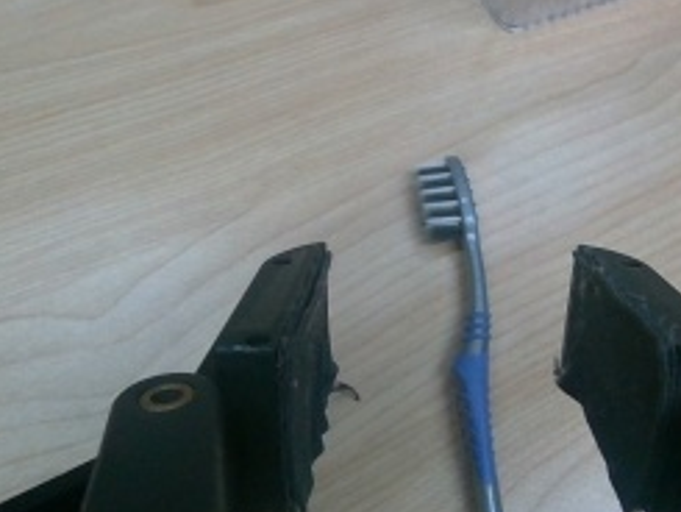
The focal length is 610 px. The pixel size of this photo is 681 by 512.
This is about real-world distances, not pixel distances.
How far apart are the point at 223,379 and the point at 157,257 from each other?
13.1 cm

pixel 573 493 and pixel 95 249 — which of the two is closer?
pixel 573 493

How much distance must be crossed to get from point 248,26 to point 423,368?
14.5 cm

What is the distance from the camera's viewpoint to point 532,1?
226mm

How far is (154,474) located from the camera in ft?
0.201

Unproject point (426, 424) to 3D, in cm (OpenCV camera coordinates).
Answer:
(2.6, 5.1, 17.9)

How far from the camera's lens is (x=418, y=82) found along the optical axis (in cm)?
22.6

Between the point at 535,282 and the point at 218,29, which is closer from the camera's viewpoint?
the point at 535,282

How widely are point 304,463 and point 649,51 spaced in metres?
0.224

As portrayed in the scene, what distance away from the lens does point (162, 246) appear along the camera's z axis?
0.663ft

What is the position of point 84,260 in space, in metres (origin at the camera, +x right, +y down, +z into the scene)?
(-0.081, 0.002, 0.200)

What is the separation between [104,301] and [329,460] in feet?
0.281

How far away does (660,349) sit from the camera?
74 millimetres

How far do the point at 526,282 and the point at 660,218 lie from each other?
0.186ft

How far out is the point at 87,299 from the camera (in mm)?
195

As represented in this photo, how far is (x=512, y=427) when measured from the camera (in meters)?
0.178

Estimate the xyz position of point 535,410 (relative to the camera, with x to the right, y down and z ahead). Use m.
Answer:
(0.060, 0.048, 0.180)

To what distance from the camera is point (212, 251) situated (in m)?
0.201

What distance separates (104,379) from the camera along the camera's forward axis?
0.609ft

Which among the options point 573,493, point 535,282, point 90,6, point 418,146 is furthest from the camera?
point 90,6

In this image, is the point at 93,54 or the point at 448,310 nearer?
the point at 448,310

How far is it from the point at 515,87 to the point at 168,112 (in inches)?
5.03

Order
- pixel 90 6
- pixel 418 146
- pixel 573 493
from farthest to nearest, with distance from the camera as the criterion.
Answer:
pixel 90 6
pixel 418 146
pixel 573 493
